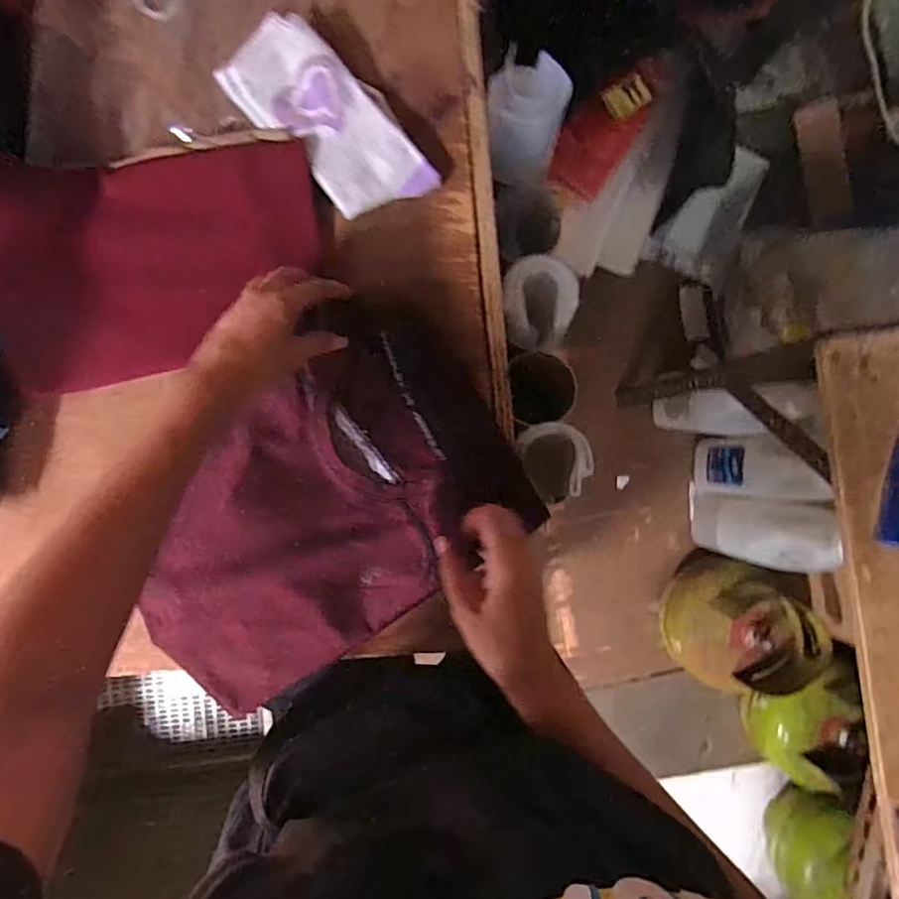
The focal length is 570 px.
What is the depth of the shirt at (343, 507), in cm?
48.3
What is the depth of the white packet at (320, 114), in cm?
50.9
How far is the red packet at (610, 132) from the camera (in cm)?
91.7
